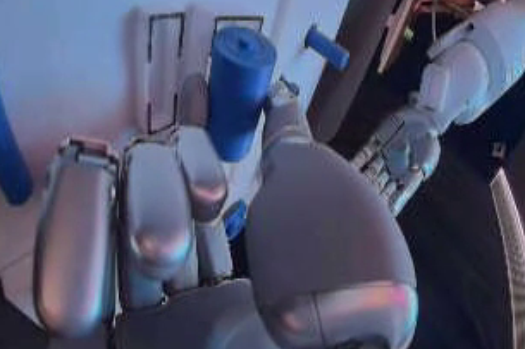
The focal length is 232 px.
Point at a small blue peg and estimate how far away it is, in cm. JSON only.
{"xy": [326, 48], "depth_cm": 20.1}
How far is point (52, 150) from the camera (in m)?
0.095
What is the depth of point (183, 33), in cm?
10.8
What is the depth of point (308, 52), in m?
0.242
